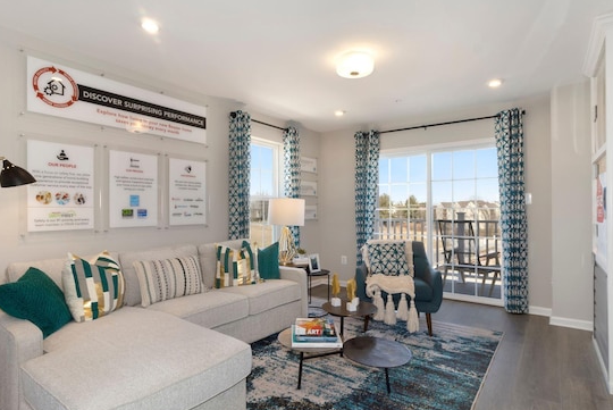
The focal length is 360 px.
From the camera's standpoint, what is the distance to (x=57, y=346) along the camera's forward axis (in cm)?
196

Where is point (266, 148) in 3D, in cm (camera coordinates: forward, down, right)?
(514, -82, -59)

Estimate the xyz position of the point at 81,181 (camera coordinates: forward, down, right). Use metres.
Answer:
(3.00, -0.20, -1.94)

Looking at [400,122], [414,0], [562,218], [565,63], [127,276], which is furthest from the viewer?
[400,122]

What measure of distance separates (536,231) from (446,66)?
7.89ft

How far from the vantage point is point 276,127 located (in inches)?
202

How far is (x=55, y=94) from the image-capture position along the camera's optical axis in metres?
2.87

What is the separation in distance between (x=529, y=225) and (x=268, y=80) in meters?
3.56

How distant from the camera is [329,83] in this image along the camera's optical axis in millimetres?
3830

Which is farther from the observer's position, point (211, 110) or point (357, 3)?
point (211, 110)

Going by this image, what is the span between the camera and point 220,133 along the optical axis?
4258 millimetres

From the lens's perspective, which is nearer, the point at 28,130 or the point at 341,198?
the point at 28,130

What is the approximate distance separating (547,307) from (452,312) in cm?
111

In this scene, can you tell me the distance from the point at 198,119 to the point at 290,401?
3035 mm

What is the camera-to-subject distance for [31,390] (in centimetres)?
161

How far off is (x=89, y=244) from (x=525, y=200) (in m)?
4.76

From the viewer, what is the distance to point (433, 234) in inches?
204

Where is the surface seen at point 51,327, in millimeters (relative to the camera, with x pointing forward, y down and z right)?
(2154, 762, -1584)

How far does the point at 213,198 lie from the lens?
13.7 feet

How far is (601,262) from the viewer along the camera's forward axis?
3085 mm

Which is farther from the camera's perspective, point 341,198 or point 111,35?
point 341,198

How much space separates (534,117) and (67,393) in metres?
5.10

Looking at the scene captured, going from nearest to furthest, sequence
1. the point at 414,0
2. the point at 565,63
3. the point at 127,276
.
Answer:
the point at 414,0, the point at 127,276, the point at 565,63
